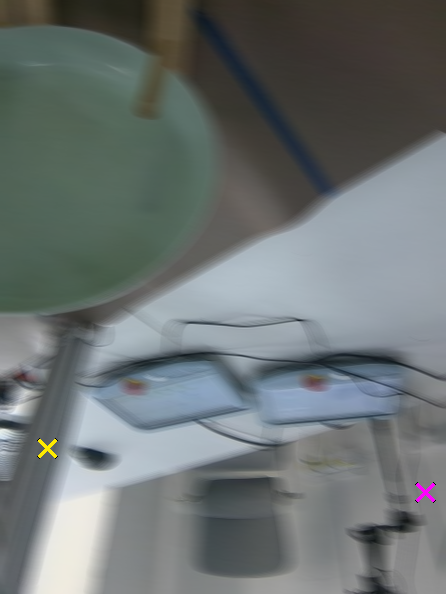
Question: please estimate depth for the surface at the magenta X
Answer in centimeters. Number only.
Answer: 199.7

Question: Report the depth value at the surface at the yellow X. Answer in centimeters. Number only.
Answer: 48.5

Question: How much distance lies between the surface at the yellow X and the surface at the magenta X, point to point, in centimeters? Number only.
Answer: 203.4

